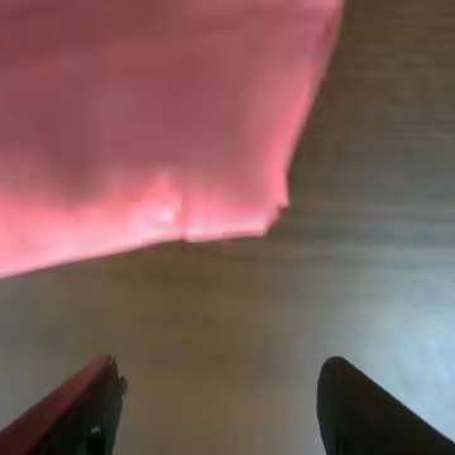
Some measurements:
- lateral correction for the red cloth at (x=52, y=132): Left
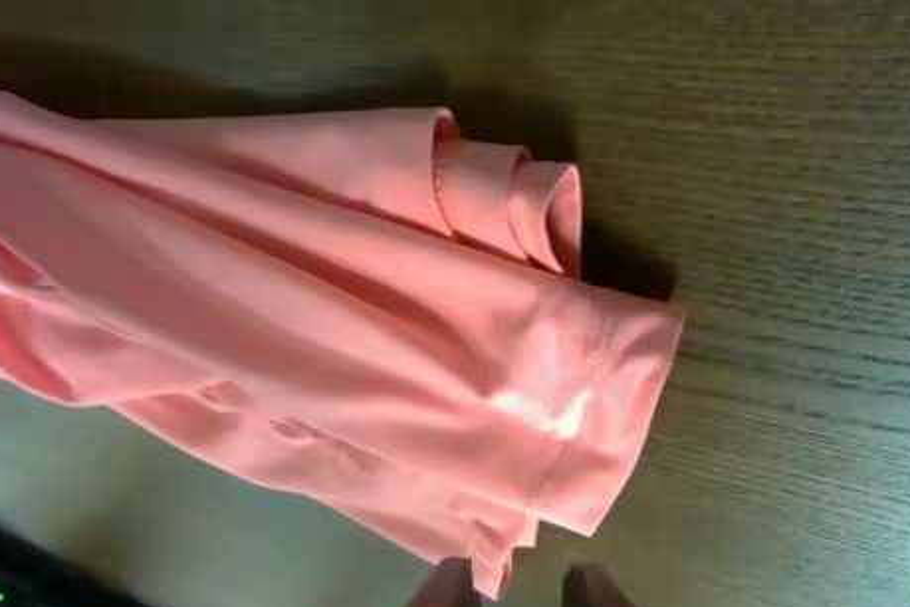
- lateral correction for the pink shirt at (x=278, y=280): Left
